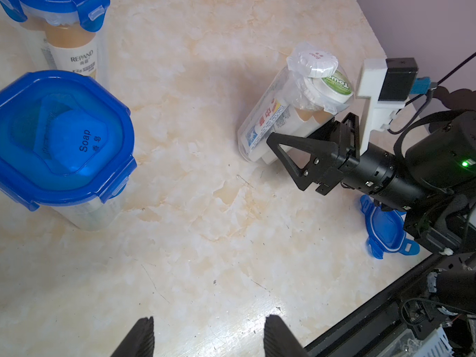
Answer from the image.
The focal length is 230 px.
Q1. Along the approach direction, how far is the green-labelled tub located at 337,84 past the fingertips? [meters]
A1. 0.206 m

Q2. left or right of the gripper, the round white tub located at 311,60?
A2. right

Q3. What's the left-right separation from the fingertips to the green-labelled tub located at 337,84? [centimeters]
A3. right: 13.7 cm

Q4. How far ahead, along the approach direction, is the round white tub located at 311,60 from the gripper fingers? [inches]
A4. 8.4 in

